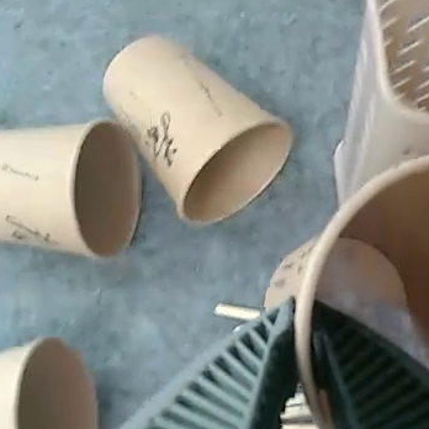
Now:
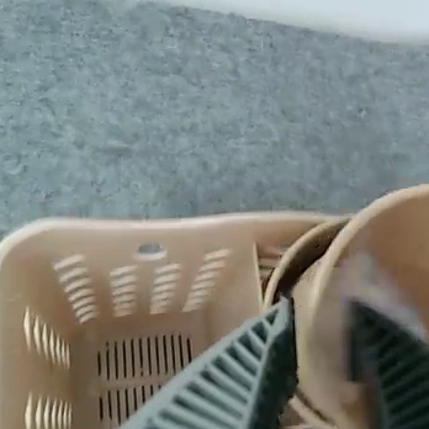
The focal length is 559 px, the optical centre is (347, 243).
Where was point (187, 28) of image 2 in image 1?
out of view
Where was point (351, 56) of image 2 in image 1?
out of view
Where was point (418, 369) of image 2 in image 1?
on the gripper
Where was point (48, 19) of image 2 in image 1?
out of view
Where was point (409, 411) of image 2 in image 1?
on the gripper
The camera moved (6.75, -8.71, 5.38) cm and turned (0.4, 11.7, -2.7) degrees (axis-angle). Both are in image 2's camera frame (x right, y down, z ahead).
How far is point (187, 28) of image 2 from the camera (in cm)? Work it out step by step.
In image 1: out of view, so can't triangulate
Estimated depth ≈ 32.9 cm
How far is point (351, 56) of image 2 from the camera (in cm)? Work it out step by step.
In image 1: out of view, so can't triangulate
Estimated depth ≈ 36.8 cm
